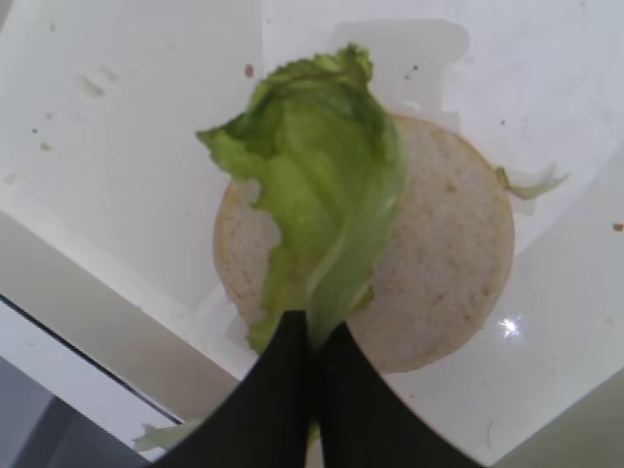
In the real scene, point (76, 265) and point (554, 426) are separated by 0.185 m, point to point.
Judging by eye, point (400, 37) is 0.138 m from the camera.
Comparing point (600, 169) and point (8, 127), the more distant object is point (8, 127).
Point (565, 16) and point (204, 162) differ in depth, and the closer of them is point (565, 16).
The depth of point (76, 265) is 0.182 m.
Point (204, 162) and point (565, 16) are 0.115 m apart.
